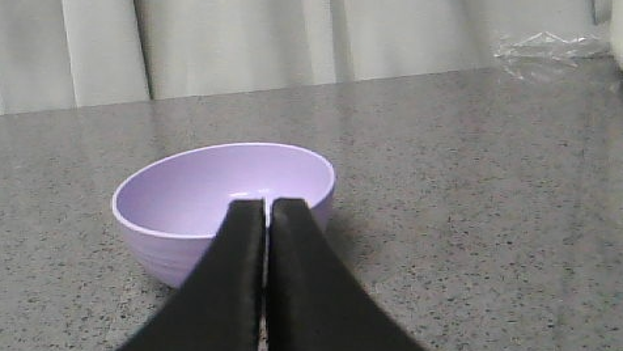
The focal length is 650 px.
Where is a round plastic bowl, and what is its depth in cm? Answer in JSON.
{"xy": [169, 206], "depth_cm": 43.0}
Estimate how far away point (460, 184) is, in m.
0.493
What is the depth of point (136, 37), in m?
0.802
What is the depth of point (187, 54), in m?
0.827
